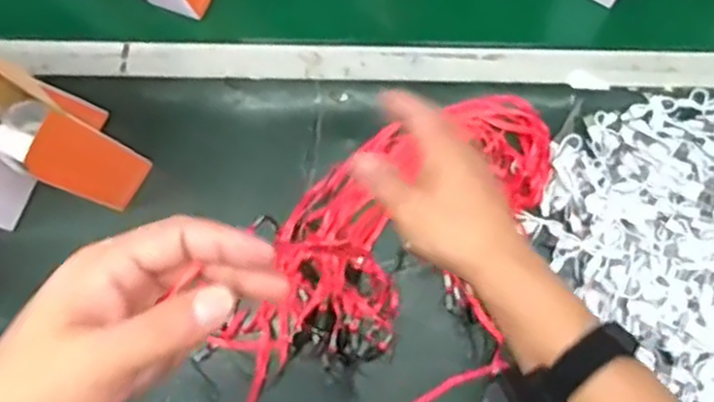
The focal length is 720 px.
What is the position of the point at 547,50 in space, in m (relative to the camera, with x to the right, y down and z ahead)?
(0.208, -0.164, 0.755)

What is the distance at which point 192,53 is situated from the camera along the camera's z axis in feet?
2.681

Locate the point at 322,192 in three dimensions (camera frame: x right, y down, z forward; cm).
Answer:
(-3.2, -1.0, 75.4)

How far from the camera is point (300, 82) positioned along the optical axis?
2.572ft

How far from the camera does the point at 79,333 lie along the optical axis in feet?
1.090

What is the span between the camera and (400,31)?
2.632ft

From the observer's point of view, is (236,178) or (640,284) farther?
(236,178)

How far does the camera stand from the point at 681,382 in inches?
25.95

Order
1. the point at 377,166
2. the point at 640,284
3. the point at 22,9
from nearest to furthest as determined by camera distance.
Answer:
the point at 377,166
the point at 640,284
the point at 22,9

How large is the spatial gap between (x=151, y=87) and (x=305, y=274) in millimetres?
268

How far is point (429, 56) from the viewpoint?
77.4 cm

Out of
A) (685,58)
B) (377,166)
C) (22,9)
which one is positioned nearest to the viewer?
(377,166)

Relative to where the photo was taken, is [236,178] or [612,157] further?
[236,178]

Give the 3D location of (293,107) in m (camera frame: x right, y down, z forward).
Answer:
(-0.064, -0.101, 0.779)

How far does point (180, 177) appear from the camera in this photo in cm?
79.6

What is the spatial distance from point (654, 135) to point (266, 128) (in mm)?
406

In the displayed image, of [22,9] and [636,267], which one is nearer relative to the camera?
[636,267]

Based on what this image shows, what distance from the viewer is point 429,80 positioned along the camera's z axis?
76.4 cm

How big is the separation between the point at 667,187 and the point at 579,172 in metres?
0.087

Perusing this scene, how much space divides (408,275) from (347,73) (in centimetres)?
22.5

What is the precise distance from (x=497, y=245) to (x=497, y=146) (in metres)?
0.301

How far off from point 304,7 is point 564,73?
0.303 m

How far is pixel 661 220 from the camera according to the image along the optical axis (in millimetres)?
673
